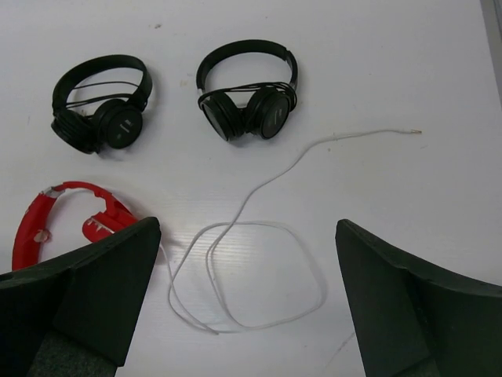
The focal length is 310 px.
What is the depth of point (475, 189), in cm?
40.6
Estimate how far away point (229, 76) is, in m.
0.484
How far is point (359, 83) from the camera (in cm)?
46.1
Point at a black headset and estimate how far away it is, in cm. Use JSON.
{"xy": [115, 125], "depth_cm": 42.9}
